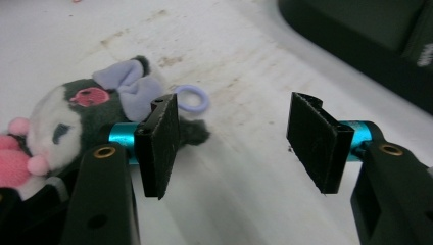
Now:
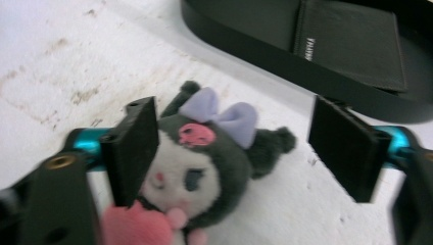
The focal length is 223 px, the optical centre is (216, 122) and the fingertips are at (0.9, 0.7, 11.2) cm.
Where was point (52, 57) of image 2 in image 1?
[151, 24]
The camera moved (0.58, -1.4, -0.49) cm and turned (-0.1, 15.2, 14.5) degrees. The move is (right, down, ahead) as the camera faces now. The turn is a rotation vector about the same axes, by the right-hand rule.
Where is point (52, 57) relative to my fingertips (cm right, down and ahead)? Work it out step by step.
Same point in image 1: (151, 24)
Lens distortion: small
Without the rotation = (151, 24) rotated by (0.1, -15.2, -14.5) degrees = (53, 40)
Disparity in y = 40 − 57 = -17 px
Pixels from centre = 40 − 122 = -82 px
Depth = (focal length × move down − pixels from centre × move ahead) / disparity = (223 × (-1.4) − (-82) × (-0.49)) / (-17) = (-312.2 − 40.18) / (-17) = -352.38 / (-17) = 20.7 cm
Right of the camera ≈ -15.4 cm
Down from the camera ≈ -6.1 cm
Offset = (right, down, depth) − fingertips = (-15.4, -6.1, 20.7) − (0.9, 0.7, 11.2) = (-16.3, -6.8, 9.5) cm
Between the fingers? no
